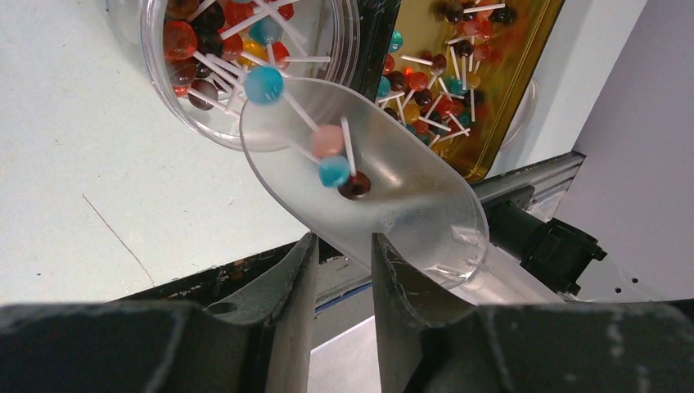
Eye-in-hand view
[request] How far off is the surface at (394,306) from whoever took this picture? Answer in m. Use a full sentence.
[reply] The camera is separated from the surface at (394,306) by 0.074 metres.
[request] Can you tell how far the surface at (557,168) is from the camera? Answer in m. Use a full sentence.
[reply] The range from the camera to the surface at (557,168) is 0.616 metres.
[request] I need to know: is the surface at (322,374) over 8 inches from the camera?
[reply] yes
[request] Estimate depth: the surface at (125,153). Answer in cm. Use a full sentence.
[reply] The estimated depth of the surface at (125,153) from the camera is 17.2 centimetres.
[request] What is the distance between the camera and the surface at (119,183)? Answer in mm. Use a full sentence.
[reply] The distance between the lens and the surface at (119,183) is 177 millimetres.
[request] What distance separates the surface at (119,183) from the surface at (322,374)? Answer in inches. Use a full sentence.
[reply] The Euclidean distance from the surface at (119,183) to the surface at (322,374) measures 13.3 inches.
